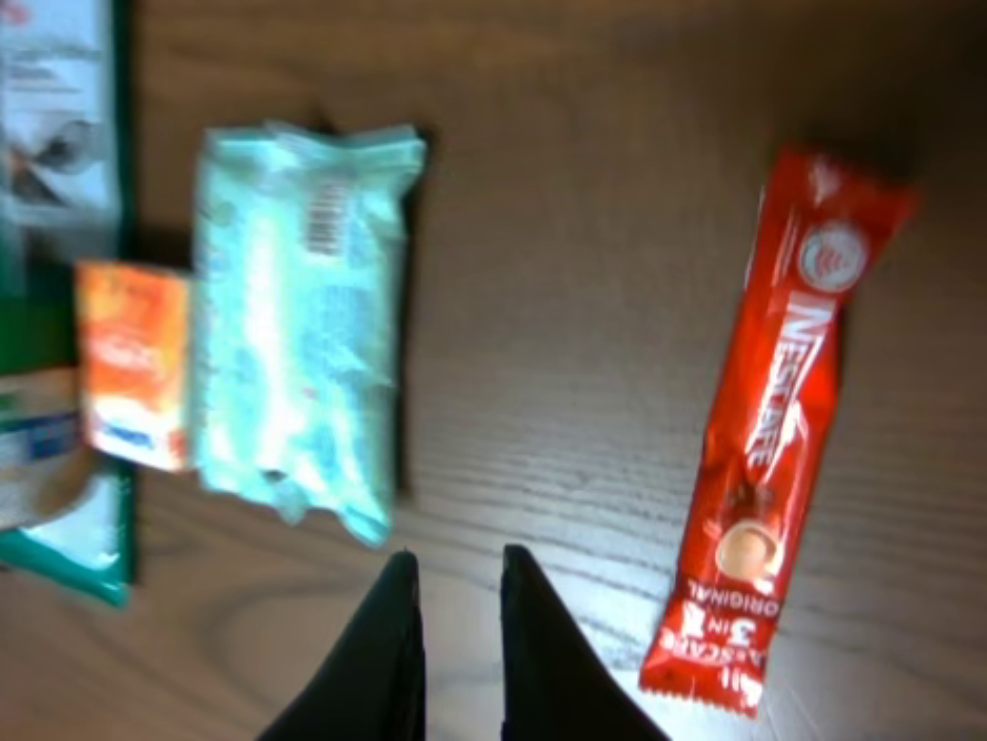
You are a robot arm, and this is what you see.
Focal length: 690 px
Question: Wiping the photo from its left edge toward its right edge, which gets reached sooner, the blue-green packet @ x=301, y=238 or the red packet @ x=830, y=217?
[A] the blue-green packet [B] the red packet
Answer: [A] the blue-green packet

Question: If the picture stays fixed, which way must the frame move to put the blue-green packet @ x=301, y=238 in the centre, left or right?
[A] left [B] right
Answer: [A] left

